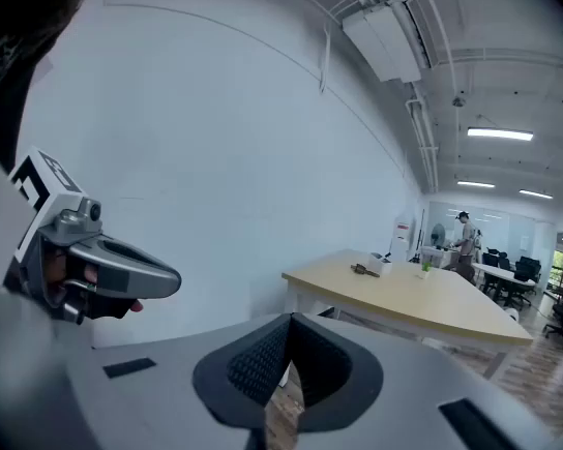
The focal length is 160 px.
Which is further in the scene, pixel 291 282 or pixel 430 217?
pixel 430 217

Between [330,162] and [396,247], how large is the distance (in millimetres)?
2384

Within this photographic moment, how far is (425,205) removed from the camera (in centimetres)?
383.0

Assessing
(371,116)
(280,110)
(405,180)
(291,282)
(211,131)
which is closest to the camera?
(291,282)

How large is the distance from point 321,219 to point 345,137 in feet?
2.796

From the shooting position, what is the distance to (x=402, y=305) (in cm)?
40.4

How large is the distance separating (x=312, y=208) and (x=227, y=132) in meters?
0.744

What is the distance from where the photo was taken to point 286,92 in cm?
90.0

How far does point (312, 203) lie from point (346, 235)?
0.608m

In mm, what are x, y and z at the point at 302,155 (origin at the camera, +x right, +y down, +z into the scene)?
(143, -485, 1045)

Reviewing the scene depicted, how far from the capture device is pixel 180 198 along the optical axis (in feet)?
2.159

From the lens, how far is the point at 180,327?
67.3 cm

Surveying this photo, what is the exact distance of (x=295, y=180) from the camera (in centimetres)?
103.1

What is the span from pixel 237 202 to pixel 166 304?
0.646m

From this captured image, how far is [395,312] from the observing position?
37.0 centimetres

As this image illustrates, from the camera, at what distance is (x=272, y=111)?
86.6 cm

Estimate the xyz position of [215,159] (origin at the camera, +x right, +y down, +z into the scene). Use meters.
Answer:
(-0.327, -0.325, 0.730)

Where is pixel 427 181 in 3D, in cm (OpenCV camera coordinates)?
(451.2, -144.9, 367.5)

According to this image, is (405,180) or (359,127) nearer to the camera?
(359,127)

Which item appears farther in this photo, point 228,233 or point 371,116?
point 371,116

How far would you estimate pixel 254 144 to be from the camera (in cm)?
83.4

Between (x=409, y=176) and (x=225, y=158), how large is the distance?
4.187 meters

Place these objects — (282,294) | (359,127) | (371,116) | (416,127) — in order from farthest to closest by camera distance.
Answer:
(416,127), (371,116), (359,127), (282,294)
